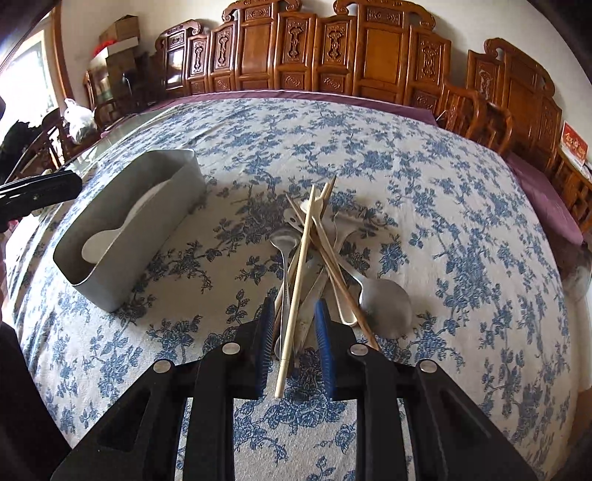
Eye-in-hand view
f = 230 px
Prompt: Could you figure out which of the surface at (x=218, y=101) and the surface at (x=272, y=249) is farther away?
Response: The surface at (x=218, y=101).

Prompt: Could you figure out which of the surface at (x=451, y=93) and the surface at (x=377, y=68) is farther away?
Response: The surface at (x=377, y=68).

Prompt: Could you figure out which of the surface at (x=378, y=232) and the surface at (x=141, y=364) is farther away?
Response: The surface at (x=378, y=232).

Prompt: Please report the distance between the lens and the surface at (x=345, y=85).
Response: 921 mm.

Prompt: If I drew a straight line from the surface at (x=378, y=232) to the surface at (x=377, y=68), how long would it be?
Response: 1097 mm.

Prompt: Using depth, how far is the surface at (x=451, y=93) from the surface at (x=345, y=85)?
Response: 543 mm.

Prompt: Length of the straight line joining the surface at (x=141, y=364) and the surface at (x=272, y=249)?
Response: 161 mm.

